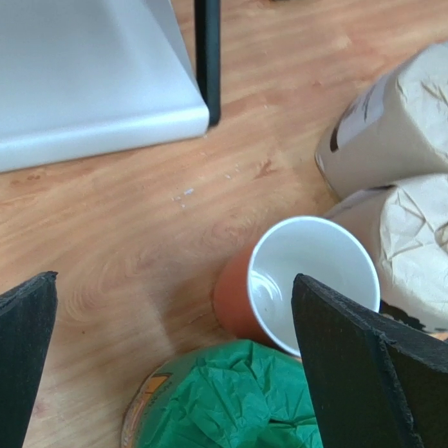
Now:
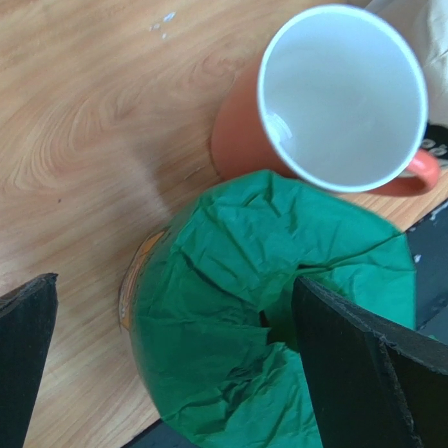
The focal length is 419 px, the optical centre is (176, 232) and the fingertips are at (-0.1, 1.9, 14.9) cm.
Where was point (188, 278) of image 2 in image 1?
[181, 424]
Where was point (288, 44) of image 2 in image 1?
[277, 235]
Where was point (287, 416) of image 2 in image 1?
out of view
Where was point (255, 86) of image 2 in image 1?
[247, 265]
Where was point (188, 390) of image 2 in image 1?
out of view
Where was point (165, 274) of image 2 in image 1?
[163, 418]
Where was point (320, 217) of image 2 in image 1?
[289, 381]
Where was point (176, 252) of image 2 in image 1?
[174, 401]
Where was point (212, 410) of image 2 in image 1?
out of view
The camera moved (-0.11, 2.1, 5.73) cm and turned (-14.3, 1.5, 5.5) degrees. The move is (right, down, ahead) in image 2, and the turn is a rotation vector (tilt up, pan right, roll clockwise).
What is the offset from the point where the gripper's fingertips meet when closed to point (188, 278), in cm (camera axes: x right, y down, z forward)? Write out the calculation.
In image 1: (181, 424)
Lens distortion: small
Corrected for the turn = (181, 424) rotated by (14.3, -1.5, -5.5) degrees = (182, 308)
Disparity in y = 308 - 278 = 30 px
Pixels from centre = 308 - 232 = 76 px
Depth = (focal length * move down - pixels from centre * move ahead) / disparity = (419 * 2.1 - 76 * 5.73) / 30 = (879.9 - 435.48) / 30 = 444.42 / 30 = 14.8 cm
Right of the camera = (x - centre x) * depth / focal length = (188 - 176) * 14.8 / 419 = 0.4 cm
Down from the camera = (y - centre y) * depth / focal length = (278 - 232) * 14.8 / 419 = 1.6 cm
From the fingertips = (right, down, depth) - fingertips = (0.4, 1.6, 14.8) - (-0.1, 1.9, 14.9) = (0.5, -0.3, -0.1) cm
Would closing now pinch that exact spot? yes
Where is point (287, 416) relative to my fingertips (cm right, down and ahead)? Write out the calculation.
In image 1: out of view, so can't triangulate
Depth by eye: about 14.4 cm
Right of the camera = (x - centre x) * depth / focal length = (287 - 176) * 14.4 / 419 = 3.8 cm
Down from the camera = (y - centre y) * depth / focal length = (416 - 232) * 14.4 / 419 = 6.3 cm
From the fingertips = (right, down, depth) - fingertips = (3.8, 6.3, 14.4) - (-0.1, 1.9, 14.9) = (3.9, 4.4, -0.5) cm
Would closing now pinch that exact spot? no
